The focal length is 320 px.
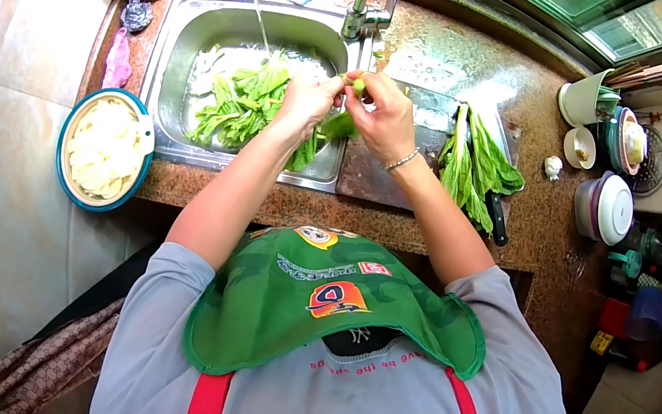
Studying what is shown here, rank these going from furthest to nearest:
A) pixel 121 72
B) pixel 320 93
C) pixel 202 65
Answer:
pixel 202 65, pixel 121 72, pixel 320 93

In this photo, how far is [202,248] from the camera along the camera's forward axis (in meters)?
0.332

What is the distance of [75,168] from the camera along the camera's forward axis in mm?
453

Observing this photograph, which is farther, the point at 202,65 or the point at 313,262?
the point at 202,65

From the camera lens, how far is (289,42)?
0.698 meters

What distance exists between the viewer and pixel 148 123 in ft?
1.501

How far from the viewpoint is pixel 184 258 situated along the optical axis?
0.311 metres

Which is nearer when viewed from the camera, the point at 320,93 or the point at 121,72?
the point at 320,93

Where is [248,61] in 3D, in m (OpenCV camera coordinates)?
(-0.196, -0.355, 0.690)

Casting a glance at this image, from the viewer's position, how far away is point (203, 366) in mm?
190

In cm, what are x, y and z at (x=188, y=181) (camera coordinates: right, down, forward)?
(-27.0, -5.0, 55.8)

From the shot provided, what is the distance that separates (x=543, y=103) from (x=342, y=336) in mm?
740

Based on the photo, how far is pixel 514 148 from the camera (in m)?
0.591

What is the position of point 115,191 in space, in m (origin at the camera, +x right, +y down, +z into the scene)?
(-0.386, -0.029, 0.469)

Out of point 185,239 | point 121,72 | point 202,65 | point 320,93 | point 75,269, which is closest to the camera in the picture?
point 185,239

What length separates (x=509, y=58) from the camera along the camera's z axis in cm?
60.8

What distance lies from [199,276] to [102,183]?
0.329m

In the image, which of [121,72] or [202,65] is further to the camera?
[202,65]

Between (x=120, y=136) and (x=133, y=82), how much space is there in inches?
6.07

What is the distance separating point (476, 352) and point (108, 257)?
0.882m

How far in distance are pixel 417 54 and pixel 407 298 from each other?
514mm

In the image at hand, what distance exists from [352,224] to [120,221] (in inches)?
27.24

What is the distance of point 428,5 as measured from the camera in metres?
0.567
